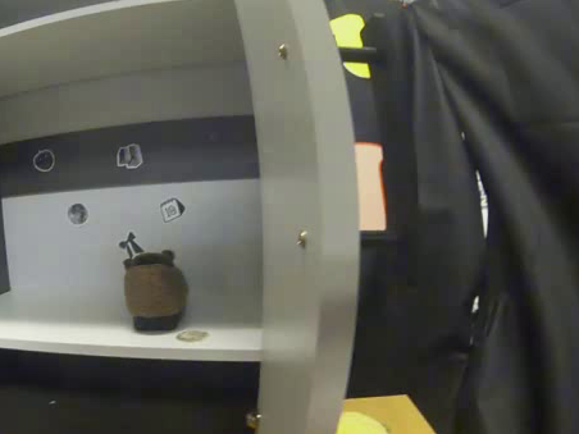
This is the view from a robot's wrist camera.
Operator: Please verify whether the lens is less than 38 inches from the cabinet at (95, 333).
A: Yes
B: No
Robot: A: Yes
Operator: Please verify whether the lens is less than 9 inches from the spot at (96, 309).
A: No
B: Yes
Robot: A: No
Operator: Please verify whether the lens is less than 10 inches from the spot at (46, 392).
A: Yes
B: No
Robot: B: No
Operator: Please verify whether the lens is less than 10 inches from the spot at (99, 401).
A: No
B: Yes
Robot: A: No
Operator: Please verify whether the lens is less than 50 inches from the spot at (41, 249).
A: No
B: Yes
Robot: B: Yes
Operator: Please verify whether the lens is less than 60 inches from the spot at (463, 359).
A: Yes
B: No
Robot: A: Yes
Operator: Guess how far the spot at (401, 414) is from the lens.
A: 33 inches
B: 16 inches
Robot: A: 33 inches
